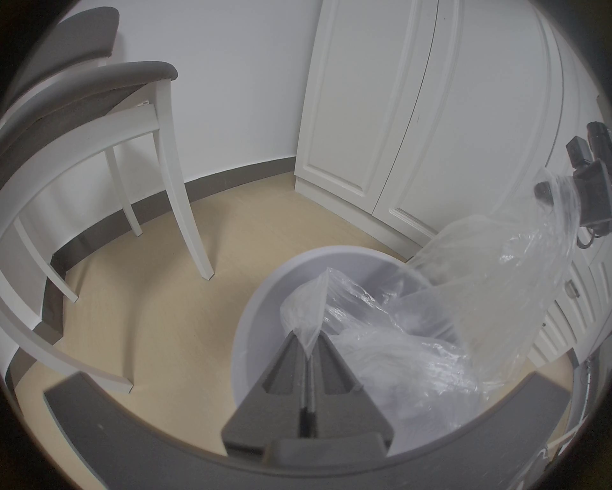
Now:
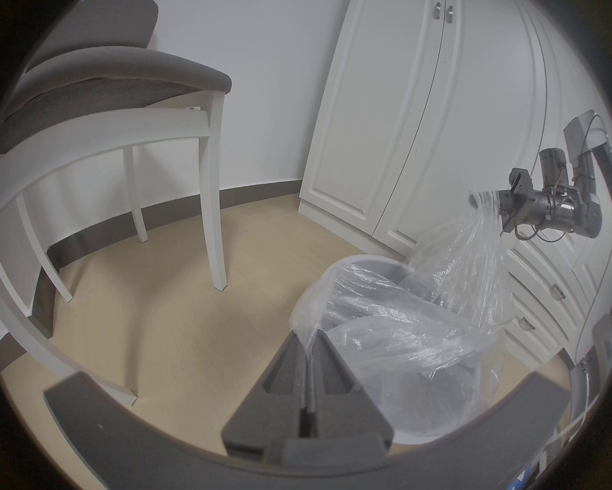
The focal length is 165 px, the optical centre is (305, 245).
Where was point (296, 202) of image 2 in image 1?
[292, 180]
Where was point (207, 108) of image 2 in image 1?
[153, 100]
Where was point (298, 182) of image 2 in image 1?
[293, 159]
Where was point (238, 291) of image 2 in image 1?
[224, 279]
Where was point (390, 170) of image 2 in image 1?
[389, 140]
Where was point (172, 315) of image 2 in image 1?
[163, 306]
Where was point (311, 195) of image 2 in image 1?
[306, 172]
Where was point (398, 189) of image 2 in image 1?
[398, 162]
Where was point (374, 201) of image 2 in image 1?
[372, 176]
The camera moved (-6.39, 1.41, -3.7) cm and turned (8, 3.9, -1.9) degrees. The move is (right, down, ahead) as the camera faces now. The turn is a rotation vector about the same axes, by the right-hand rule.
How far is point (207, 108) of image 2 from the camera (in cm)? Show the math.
Match in image 1: (153, 100)
Lens distortion: too large to triangulate
Depth ≈ 16.7 cm
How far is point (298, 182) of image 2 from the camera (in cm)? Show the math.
Match in image 1: (293, 159)
Lens distortion: too large to triangulate
Depth ≈ 106.1 cm
